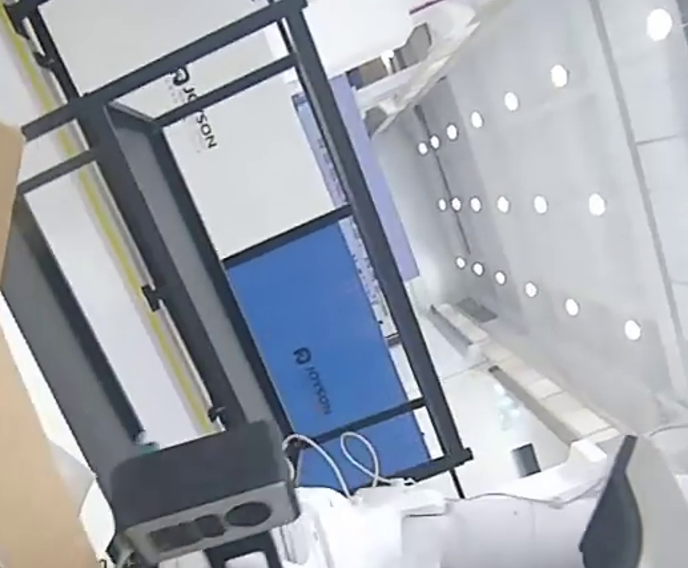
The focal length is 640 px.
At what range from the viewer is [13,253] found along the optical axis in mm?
1295

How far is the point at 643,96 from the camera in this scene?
524.3cm

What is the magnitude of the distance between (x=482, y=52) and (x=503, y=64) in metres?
0.252

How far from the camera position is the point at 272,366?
10.862 feet

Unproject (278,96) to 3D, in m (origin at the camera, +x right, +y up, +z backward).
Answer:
(-0.304, 0.849, -3.132)

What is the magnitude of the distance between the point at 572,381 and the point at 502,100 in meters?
2.766

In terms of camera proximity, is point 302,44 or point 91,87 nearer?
point 302,44

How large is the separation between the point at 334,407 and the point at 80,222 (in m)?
1.529

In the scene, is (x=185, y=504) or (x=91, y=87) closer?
(x=185, y=504)

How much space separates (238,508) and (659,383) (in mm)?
6363

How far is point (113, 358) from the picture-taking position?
8.607 ft

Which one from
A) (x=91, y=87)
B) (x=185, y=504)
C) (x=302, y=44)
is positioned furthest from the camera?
(x=91, y=87)

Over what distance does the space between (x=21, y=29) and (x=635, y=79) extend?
14.147ft

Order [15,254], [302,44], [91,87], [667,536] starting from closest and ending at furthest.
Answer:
[667,536] < [302,44] < [15,254] < [91,87]

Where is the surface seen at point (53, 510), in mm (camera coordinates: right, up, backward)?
(-194, -148, -396)

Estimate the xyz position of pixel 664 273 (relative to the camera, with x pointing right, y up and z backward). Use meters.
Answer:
(2.677, 0.084, -5.508)

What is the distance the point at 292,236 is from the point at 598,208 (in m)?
3.761

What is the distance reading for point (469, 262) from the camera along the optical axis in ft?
22.630

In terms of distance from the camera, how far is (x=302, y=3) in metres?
1.023

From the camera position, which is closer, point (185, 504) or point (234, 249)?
point (185, 504)

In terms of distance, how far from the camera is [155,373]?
2.949m

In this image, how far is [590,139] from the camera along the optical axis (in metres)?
5.855

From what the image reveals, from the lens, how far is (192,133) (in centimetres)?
315.1
